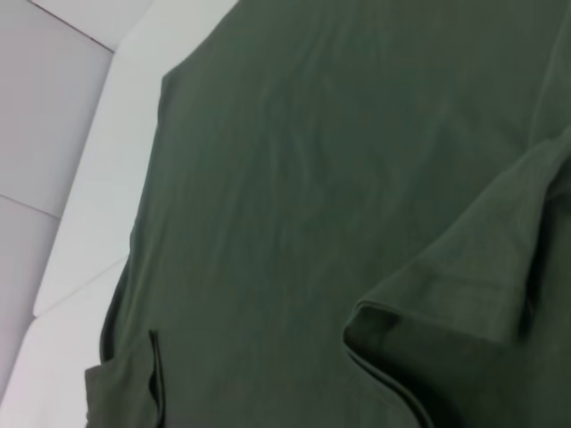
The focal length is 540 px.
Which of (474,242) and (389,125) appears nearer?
(474,242)

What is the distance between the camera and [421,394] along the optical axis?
233 mm

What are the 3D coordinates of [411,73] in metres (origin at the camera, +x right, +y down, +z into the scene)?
(0.074, -0.087, 0.334)

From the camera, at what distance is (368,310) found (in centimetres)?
27.7

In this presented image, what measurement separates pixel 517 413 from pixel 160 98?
61.9 cm

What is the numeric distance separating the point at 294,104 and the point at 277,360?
210 mm

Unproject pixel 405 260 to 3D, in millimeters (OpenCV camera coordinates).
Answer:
(58, 23, 273)

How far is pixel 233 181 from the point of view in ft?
1.534

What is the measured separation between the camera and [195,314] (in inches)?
16.70

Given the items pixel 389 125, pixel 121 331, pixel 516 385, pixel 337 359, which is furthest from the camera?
pixel 121 331

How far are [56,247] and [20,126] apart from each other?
9.53 inches

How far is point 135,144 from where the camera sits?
76.9 cm

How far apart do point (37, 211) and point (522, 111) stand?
85.5 cm

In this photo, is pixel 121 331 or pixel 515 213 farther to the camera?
pixel 121 331

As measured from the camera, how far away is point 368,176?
325mm

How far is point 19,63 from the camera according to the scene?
0.991m

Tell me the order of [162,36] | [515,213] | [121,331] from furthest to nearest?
[162,36] → [121,331] → [515,213]

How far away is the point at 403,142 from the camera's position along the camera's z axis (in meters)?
0.313

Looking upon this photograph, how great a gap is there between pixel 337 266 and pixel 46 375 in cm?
50.1

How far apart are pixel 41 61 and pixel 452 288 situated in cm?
100.2

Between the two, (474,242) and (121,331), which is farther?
(121,331)

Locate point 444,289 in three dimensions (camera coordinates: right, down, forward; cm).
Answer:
(7.0, 3.4, 24.7)

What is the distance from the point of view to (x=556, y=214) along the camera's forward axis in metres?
0.214
